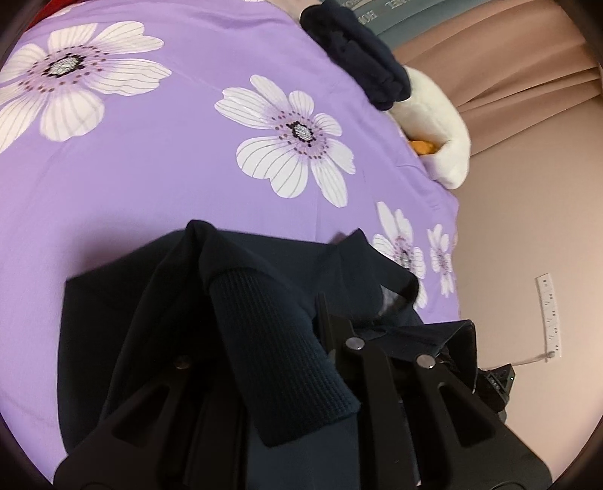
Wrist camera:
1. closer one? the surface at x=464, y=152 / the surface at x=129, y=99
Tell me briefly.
The surface at x=129, y=99, it seems.
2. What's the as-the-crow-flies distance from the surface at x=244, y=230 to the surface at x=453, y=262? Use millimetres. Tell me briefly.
1288 mm
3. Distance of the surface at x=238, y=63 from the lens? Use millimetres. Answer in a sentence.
I'd say 259 mm.
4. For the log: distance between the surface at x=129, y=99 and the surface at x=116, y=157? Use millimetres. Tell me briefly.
Somewhere around 68 mm.
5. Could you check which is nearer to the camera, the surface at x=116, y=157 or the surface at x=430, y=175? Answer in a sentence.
I'd say the surface at x=116, y=157.
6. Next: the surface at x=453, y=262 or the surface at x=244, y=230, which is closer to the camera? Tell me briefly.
The surface at x=244, y=230, it seems.
